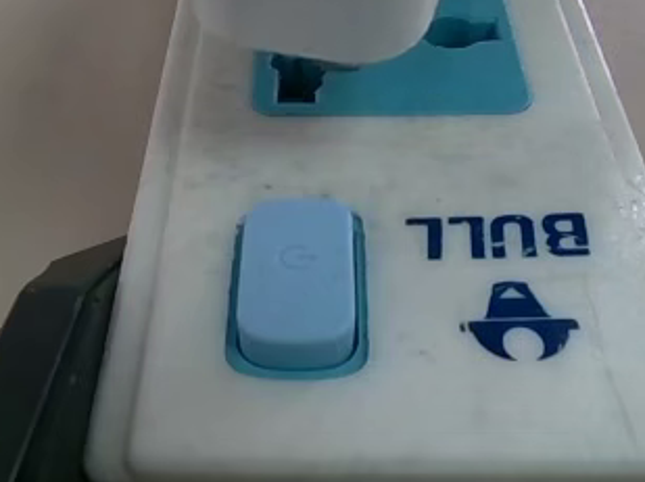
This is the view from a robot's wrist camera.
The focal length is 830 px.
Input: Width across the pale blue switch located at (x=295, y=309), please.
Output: 1.2 cm
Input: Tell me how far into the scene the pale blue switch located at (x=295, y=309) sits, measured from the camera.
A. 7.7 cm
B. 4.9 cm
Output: A
